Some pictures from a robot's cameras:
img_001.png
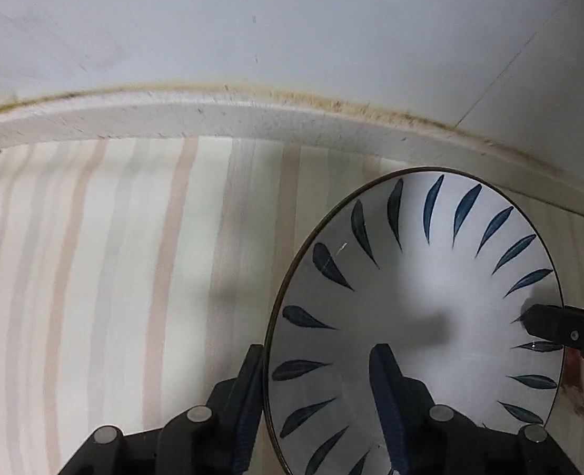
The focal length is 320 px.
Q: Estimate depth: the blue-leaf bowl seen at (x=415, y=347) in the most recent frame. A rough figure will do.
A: 13 centimetres
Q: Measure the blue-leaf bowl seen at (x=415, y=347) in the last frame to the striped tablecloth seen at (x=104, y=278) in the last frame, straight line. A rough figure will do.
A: 20 centimetres
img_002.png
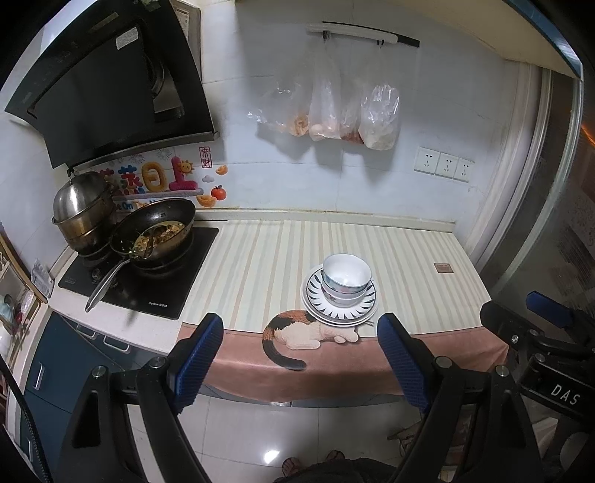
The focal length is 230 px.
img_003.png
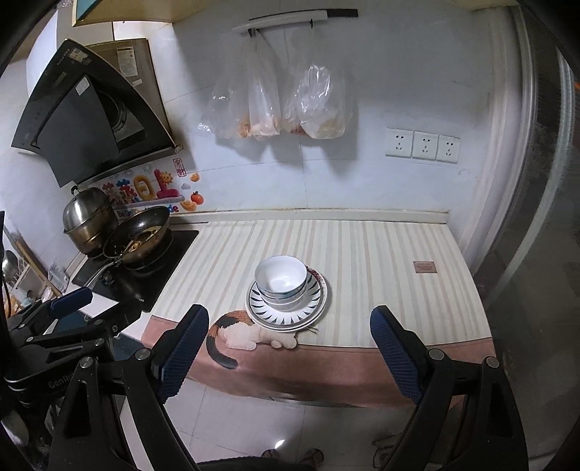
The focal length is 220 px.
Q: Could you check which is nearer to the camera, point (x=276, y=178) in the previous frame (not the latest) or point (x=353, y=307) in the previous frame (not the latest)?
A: Point (x=353, y=307) in the previous frame (not the latest)
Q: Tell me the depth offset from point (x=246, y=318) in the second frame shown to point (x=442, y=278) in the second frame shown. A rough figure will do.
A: 10 centimetres
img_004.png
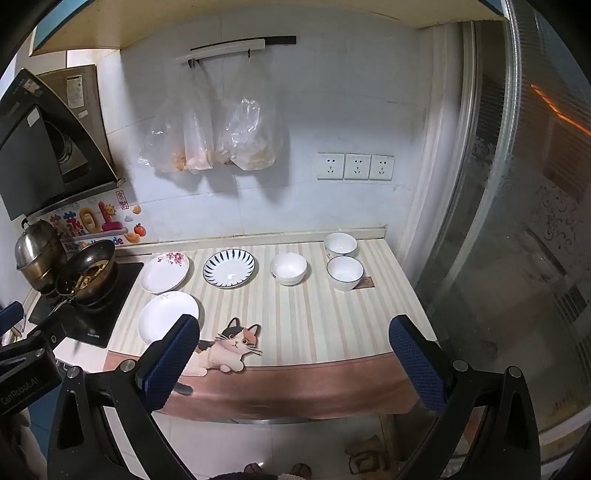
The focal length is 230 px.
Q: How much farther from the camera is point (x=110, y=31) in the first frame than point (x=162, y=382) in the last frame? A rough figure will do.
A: 8 centimetres
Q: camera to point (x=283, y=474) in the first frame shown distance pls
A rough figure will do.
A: 17 centimetres
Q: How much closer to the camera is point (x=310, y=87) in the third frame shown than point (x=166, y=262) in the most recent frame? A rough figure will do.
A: 38 centimetres
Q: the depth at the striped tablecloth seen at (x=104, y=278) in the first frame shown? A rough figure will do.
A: 19 centimetres
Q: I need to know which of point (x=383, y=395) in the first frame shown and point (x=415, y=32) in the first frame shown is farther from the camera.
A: Point (x=415, y=32) in the first frame shown
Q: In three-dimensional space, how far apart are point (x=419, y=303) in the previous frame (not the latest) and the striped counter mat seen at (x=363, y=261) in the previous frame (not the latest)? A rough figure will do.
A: 21 centimetres
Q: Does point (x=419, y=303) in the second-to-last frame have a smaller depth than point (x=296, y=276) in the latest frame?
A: Yes
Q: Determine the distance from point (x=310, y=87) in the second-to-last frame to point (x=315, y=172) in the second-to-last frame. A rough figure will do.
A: 31 centimetres
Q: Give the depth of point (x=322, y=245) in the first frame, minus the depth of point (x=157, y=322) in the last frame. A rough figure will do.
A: -44 centimetres
